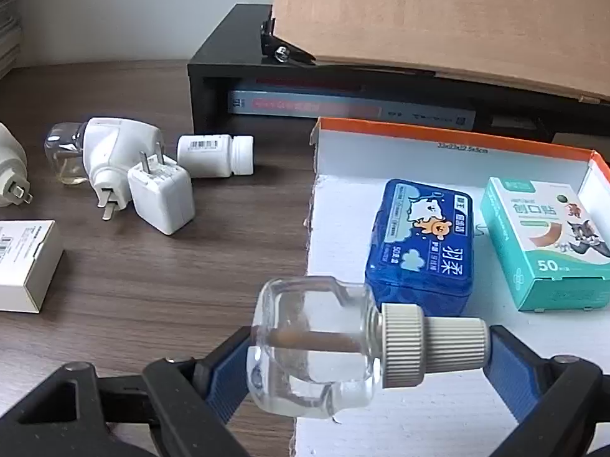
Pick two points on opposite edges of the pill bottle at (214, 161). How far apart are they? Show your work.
Real span ≈ 3.1 cm
Endpoints: (214, 135), (215, 178)
Span in the image = √((215 − 214)² + (178 − 135)²) = 43 px
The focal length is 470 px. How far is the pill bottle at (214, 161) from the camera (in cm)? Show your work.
Distance = focal length × real span / span in the image = 470 × 3.1 / 43 = 33.9 cm
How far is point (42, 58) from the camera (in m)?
0.48
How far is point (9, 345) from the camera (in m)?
0.20
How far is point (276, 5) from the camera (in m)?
0.33
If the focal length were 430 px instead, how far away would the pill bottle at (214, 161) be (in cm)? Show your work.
Distance = focal length × real span / span in the image = 430 × 3.1 / 43 = 31.0 cm
